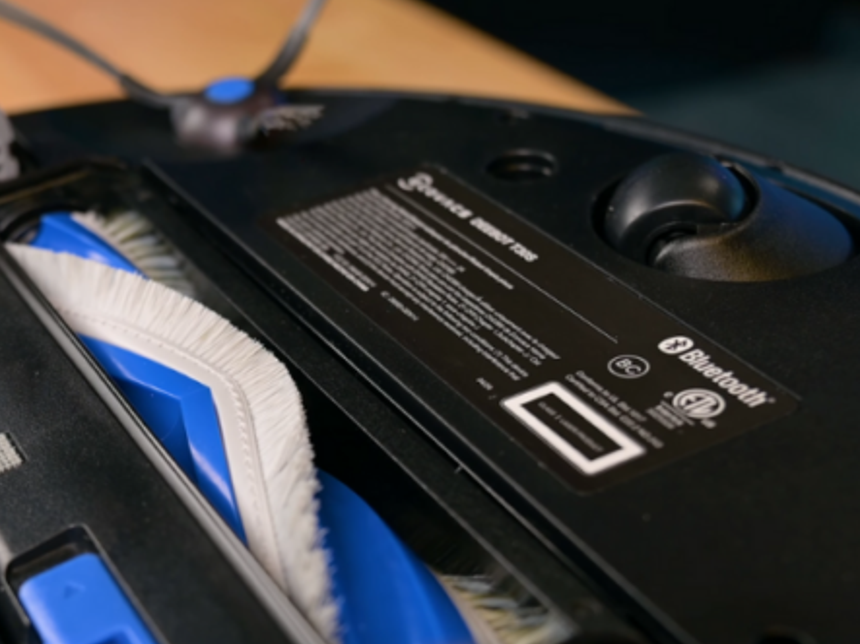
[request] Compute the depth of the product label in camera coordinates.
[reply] 28.0 centimeters.
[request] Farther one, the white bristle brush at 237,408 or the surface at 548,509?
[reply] The white bristle brush at 237,408.
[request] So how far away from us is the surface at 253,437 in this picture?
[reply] 27.2 centimeters.
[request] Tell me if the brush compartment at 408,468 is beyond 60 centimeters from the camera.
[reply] No.
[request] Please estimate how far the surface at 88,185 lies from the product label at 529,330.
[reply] 12.3 centimeters.
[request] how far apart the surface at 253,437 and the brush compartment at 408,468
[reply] 3.2 centimeters.
